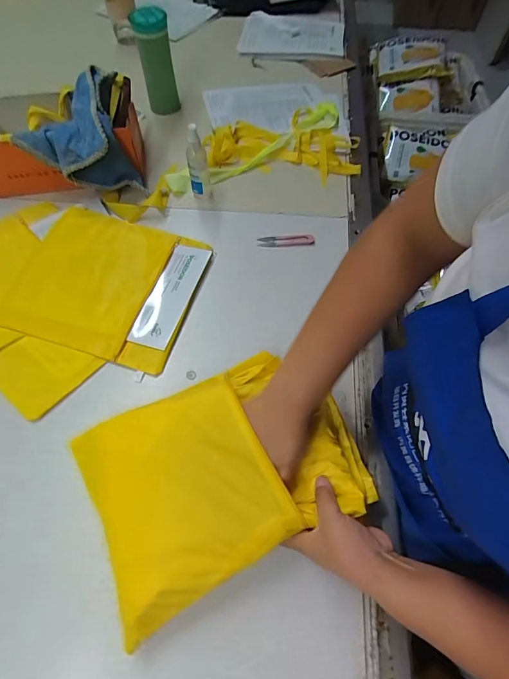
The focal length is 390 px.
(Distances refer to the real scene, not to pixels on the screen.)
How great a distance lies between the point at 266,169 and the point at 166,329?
454 mm

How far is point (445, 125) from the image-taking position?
1934mm

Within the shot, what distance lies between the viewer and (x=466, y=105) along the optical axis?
217.9cm

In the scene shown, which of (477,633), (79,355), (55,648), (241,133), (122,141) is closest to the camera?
(477,633)

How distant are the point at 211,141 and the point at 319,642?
0.899 meters

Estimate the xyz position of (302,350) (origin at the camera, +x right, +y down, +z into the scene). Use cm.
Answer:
(5.1, 1.2, 41.0)

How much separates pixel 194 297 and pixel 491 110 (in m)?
0.469

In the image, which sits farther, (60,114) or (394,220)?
(60,114)

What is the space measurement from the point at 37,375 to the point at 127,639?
1.201 ft

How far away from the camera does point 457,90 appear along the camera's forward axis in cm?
225.6

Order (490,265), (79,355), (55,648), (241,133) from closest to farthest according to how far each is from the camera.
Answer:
(490,265) → (55,648) → (79,355) → (241,133)

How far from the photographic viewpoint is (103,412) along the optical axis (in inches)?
21.75

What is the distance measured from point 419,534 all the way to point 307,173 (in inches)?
28.03

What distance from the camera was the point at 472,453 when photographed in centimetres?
25.1

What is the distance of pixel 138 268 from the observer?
669mm

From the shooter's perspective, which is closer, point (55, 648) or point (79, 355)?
point (55, 648)

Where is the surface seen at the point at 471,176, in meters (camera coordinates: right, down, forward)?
(0.159, -0.119, 0.284)

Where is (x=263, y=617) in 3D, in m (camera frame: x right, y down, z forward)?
(0.010, 0.312, 0.435)

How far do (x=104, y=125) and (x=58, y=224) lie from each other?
0.189 m

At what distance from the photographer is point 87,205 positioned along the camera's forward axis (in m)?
0.771

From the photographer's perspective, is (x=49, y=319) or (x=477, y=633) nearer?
(x=477, y=633)

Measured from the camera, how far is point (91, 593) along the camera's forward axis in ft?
1.457

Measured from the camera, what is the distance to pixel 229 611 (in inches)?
17.14
